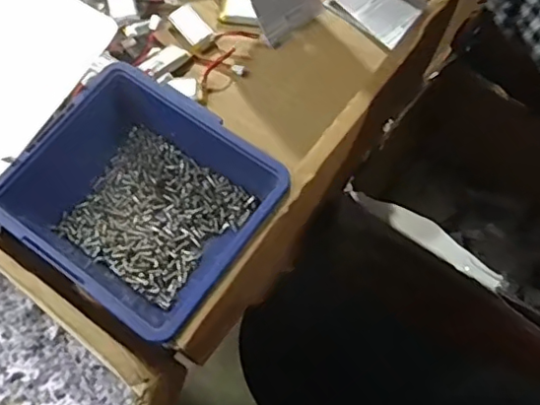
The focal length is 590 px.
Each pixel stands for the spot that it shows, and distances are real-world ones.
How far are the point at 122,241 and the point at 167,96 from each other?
0.323 ft

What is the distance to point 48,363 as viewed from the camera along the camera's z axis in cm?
34.7

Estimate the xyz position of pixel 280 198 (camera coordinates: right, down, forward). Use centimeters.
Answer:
(0.6, -0.2, 33.8)

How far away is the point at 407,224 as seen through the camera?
77.5 centimetres

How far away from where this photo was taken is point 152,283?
14.20 inches

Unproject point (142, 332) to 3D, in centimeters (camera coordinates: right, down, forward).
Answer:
(-6.7, 6.9, 31.2)

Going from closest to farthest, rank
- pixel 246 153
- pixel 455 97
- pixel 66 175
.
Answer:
pixel 246 153 < pixel 66 175 < pixel 455 97

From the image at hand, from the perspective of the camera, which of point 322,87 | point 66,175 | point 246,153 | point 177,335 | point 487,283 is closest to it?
point 177,335

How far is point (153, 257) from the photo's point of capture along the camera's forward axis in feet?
1.22

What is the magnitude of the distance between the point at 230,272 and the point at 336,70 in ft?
0.61

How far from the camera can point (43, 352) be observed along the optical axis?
349 millimetres

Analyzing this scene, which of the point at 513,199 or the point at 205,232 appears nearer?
the point at 205,232

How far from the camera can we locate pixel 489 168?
1.02 meters

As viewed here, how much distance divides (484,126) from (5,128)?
83.3 centimetres

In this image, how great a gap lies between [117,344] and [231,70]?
21.6cm

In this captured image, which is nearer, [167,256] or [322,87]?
[167,256]

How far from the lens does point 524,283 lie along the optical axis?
1004 millimetres

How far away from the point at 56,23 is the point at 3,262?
0.546 ft

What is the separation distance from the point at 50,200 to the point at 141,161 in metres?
0.06

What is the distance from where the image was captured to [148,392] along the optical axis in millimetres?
312

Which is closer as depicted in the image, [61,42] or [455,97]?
[61,42]

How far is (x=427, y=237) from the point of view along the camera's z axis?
769 mm

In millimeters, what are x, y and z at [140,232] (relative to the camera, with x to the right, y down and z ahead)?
(-84, 19, 382)
